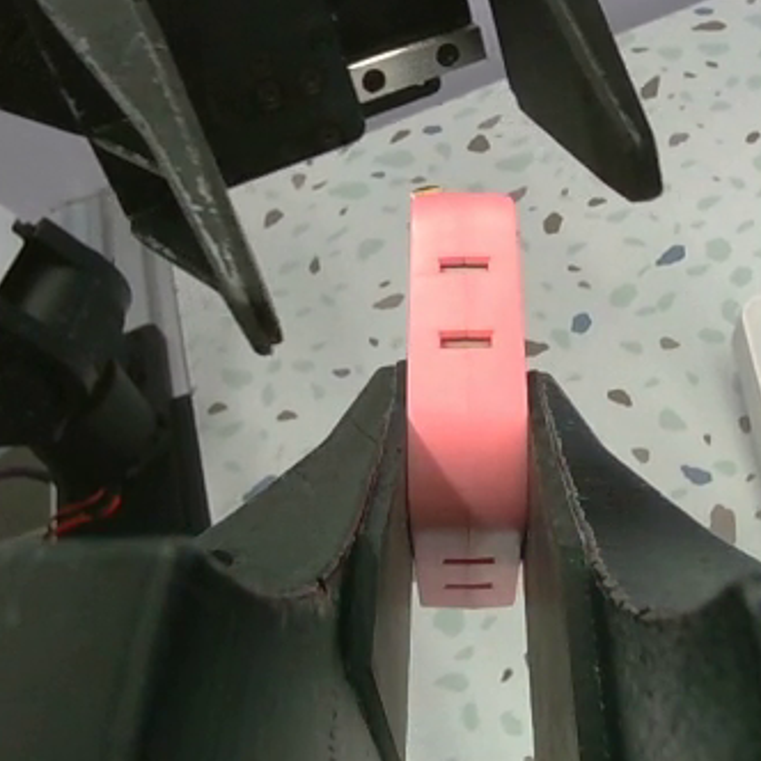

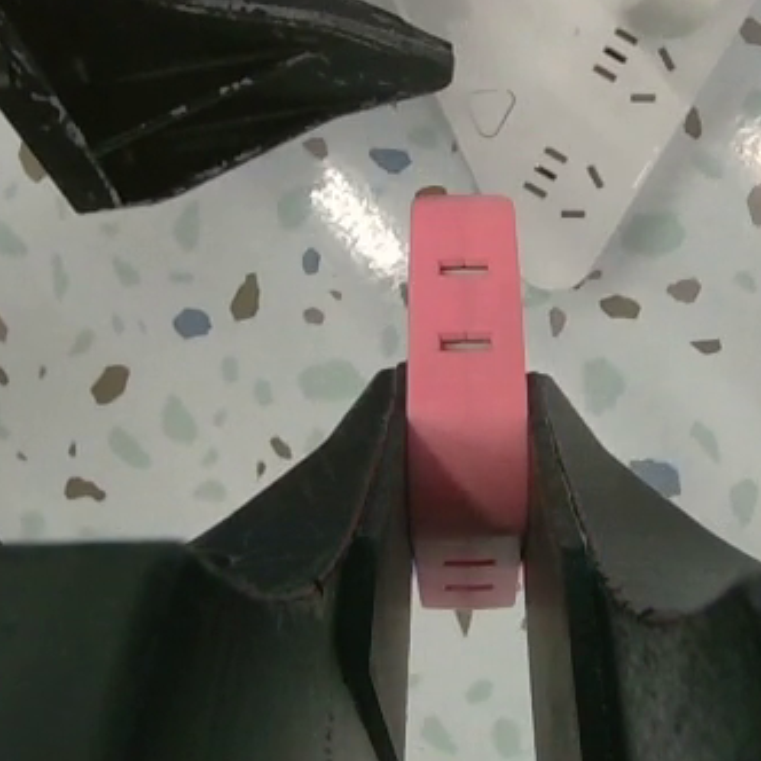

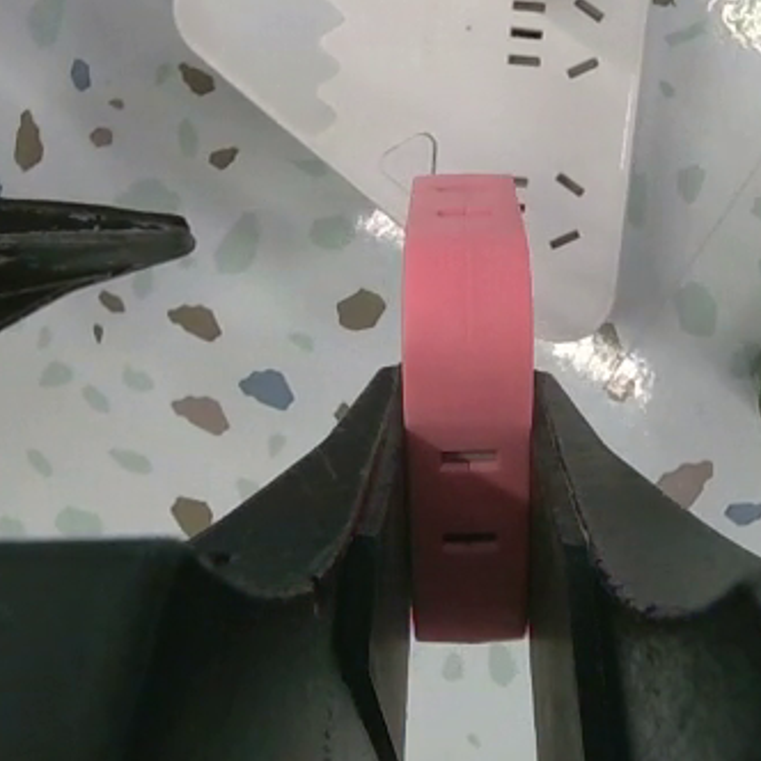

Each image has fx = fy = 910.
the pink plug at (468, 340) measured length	6.9 cm
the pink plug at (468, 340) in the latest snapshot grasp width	1.6 cm
